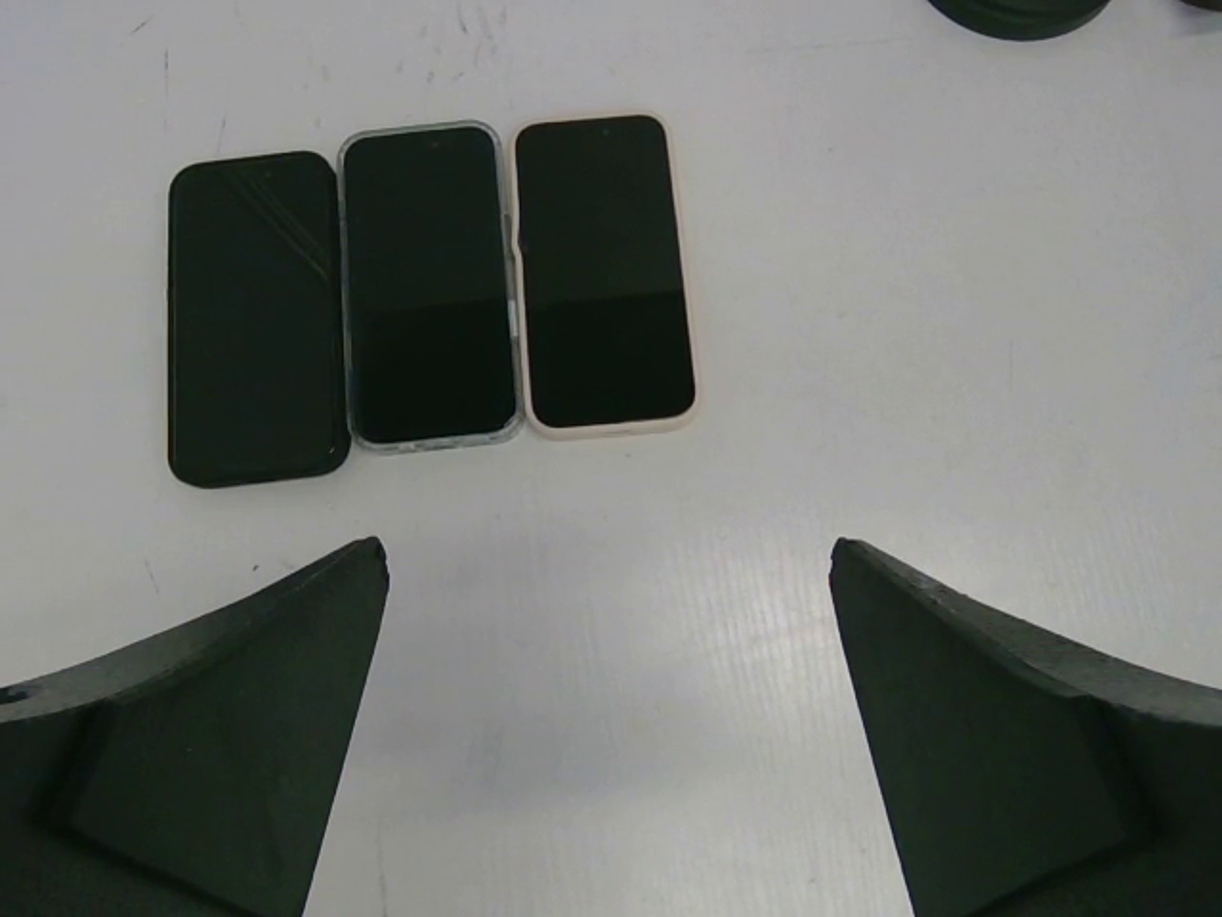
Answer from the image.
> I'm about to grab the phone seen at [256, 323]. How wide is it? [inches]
I'd say 3.0 in.
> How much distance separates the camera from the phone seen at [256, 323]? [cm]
Estimated at 32.4 cm.
